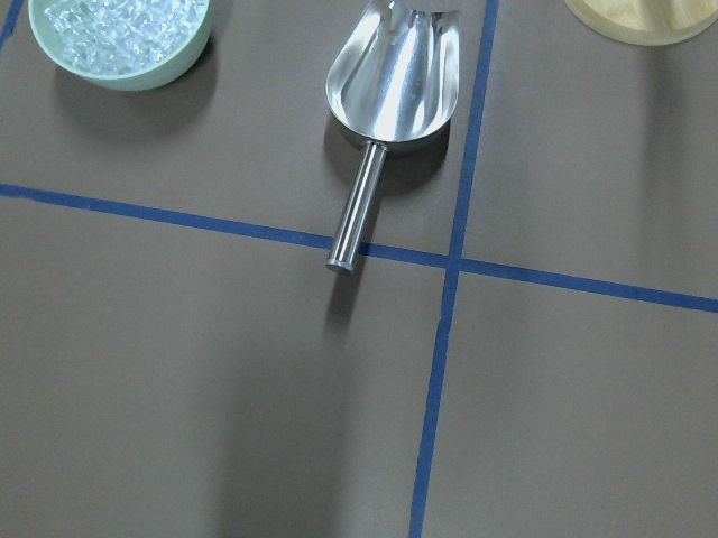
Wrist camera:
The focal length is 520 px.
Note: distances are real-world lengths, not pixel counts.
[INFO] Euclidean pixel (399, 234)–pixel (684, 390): 0.232 m
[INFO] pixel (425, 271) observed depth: 0.390 m
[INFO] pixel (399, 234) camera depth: 0.396 m
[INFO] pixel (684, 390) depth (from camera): 0.369 m
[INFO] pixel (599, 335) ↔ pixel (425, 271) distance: 0.134 m
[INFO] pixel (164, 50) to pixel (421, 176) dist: 0.216 m
